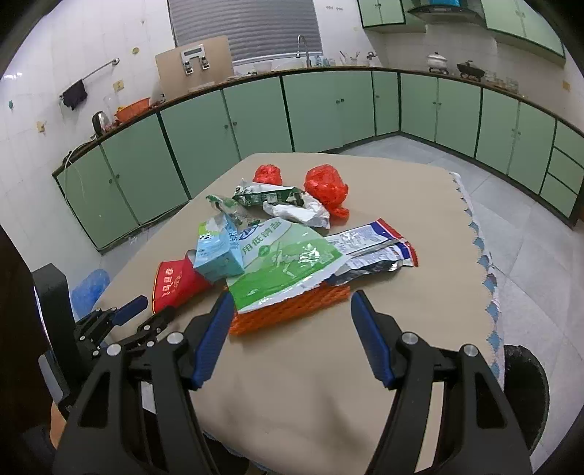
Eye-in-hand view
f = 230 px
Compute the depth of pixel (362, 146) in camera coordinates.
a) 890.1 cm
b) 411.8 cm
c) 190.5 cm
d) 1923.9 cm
c
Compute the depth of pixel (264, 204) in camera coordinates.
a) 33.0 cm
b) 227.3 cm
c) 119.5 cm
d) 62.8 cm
a
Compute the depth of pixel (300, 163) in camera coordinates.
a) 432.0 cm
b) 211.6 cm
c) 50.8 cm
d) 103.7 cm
c
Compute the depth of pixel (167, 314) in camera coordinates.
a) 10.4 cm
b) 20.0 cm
b
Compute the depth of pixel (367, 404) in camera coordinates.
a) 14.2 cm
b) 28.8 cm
a
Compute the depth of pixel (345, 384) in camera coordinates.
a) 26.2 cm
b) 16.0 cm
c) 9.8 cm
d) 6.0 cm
b
